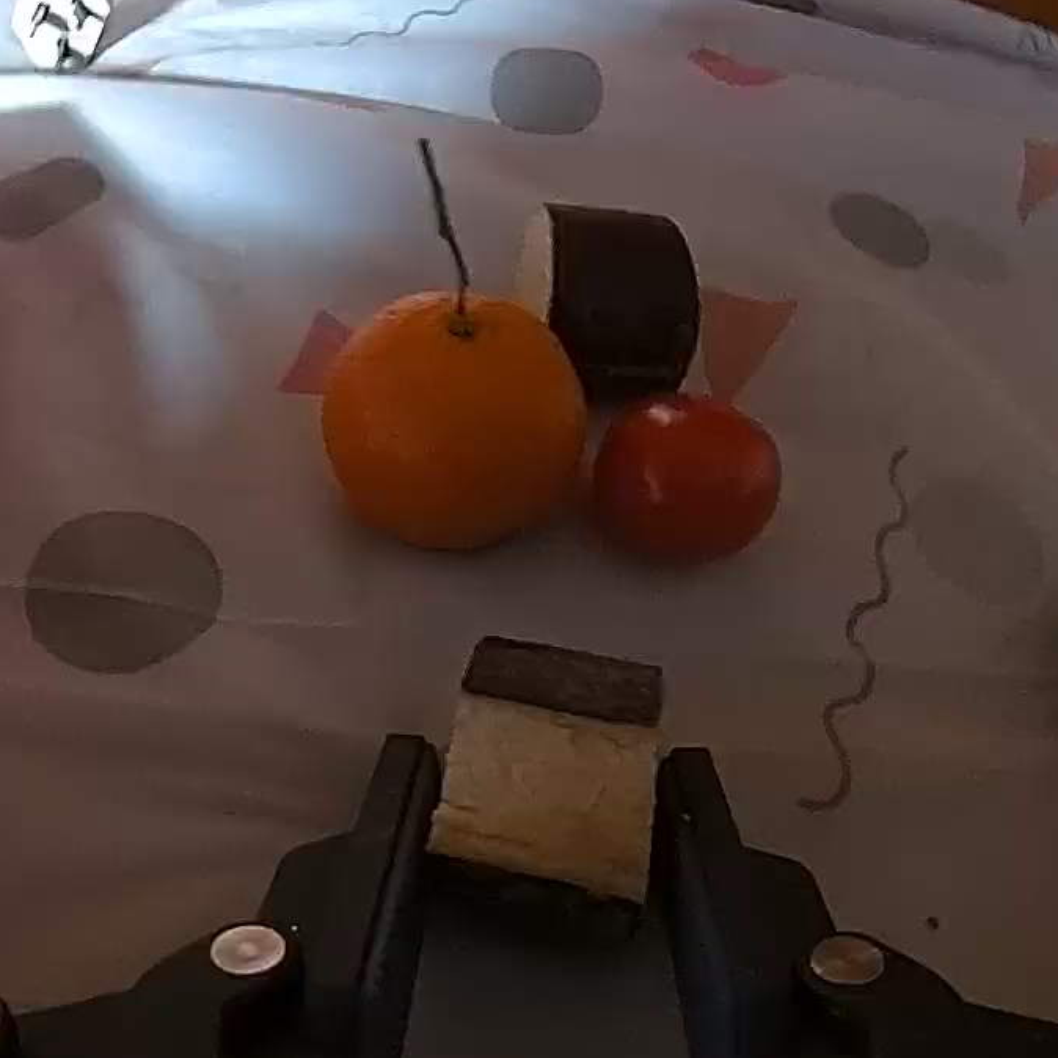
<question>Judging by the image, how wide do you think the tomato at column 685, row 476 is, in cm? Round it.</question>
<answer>3 centimeters.</answer>
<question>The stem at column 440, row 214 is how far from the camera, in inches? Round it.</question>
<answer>8 inches.</answer>
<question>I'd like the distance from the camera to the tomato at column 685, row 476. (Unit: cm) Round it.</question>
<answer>15 centimeters.</answer>
